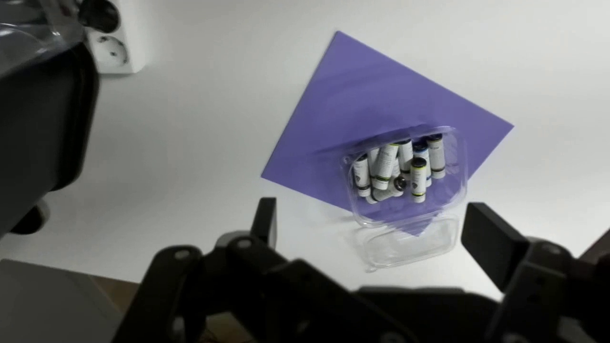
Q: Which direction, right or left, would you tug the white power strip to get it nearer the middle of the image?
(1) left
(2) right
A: 2
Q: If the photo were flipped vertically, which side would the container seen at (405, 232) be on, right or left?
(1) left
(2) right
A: 2
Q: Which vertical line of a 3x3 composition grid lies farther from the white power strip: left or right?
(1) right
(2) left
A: 1
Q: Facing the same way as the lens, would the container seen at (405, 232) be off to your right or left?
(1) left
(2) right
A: 2
